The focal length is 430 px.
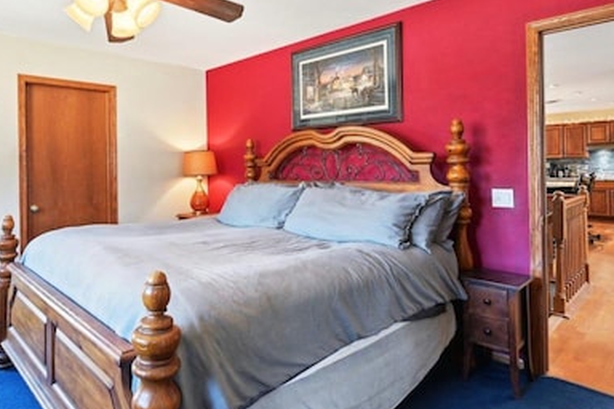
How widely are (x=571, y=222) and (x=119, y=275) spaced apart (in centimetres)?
408

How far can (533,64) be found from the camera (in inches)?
109

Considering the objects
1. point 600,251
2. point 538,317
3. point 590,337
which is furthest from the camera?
point 600,251

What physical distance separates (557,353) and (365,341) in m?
1.81

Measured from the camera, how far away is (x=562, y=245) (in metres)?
3.99

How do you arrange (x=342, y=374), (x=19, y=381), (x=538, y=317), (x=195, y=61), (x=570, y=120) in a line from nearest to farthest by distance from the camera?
1. (x=342, y=374)
2. (x=19, y=381)
3. (x=538, y=317)
4. (x=195, y=61)
5. (x=570, y=120)

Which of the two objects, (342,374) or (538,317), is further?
(538,317)

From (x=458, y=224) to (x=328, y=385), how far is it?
1.49 metres

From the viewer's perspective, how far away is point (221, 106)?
185 inches

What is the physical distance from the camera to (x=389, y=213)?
267 centimetres

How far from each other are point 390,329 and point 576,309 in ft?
8.74

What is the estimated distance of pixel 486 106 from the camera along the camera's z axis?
9.81ft

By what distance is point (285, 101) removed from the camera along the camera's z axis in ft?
13.5

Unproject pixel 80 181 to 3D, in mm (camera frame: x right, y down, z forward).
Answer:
(-2187, -222, 3786)

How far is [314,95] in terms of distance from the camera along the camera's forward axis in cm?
384

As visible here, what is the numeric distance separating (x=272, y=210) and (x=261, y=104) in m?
1.50

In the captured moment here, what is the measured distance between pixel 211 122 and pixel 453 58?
2.74 metres

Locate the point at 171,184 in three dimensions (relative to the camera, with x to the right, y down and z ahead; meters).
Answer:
(-1.53, -0.23, 4.58)

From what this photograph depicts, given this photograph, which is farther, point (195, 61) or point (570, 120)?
point (570, 120)

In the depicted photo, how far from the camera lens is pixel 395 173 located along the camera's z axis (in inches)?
135

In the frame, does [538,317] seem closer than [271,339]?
No

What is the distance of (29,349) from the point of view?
2.20 meters

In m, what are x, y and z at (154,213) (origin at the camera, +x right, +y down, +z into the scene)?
(-1.67, 0.09, 4.43)
